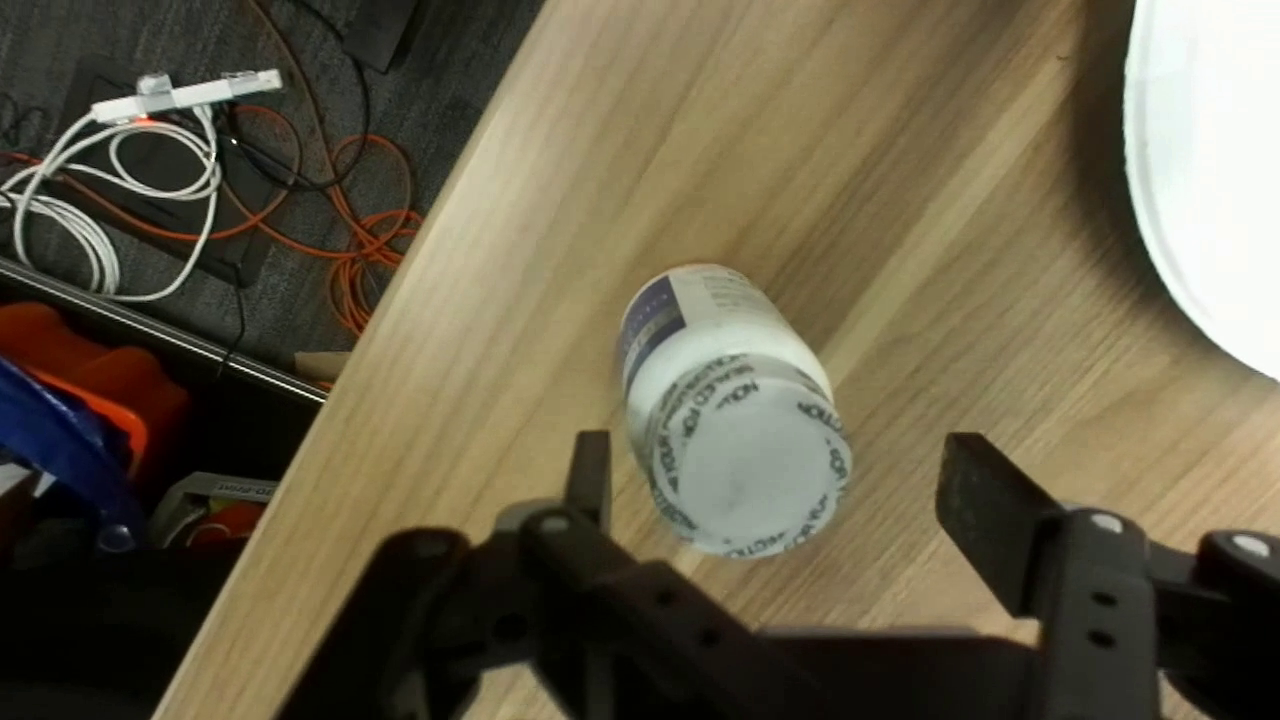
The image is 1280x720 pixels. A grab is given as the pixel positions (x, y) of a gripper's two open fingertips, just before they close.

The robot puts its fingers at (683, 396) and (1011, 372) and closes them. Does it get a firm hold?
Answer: No

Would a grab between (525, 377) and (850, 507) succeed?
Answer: Yes

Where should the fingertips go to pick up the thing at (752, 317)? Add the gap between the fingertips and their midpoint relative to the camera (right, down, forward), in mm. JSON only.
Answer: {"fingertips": [[592, 450], [864, 342]], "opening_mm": 66, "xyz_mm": [19, 8, 167]}

